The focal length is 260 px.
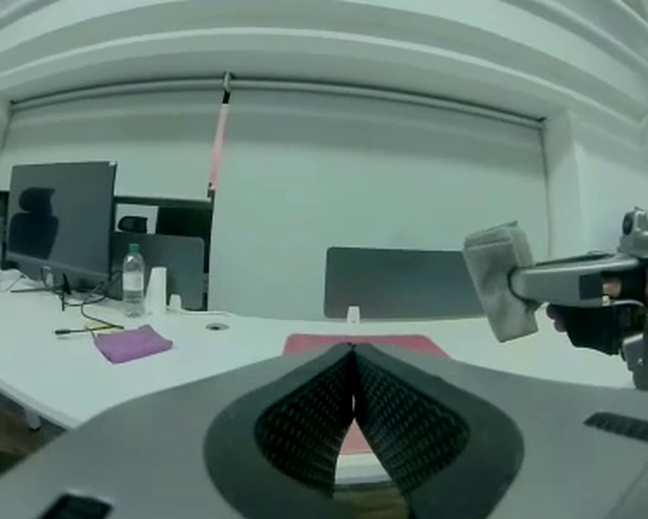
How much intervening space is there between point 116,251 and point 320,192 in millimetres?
811

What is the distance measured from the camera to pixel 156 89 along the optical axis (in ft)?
3.31

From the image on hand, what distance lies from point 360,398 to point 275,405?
0.160ft

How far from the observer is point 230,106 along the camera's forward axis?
3.466 feet

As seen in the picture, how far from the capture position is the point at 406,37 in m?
0.87

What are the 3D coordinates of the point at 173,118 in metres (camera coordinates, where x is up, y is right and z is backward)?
(0.637, -0.727, -1.044)

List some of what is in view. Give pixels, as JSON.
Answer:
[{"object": "thin pink strip", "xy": [313, 343]}]

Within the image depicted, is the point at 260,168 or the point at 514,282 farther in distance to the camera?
the point at 260,168

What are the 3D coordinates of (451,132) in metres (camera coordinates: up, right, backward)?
(0.618, 0.631, -1.097)

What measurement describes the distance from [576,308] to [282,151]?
1.12 m

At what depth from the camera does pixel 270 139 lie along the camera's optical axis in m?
1.07

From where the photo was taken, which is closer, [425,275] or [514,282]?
[514,282]

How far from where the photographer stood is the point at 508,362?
0.52 m

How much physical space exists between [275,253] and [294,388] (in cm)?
105.0

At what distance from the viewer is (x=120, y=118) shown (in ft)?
3.37

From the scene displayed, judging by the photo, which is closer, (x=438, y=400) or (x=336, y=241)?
(x=438, y=400)

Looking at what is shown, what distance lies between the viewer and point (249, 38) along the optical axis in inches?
32.95

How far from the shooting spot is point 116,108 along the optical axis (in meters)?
1.02
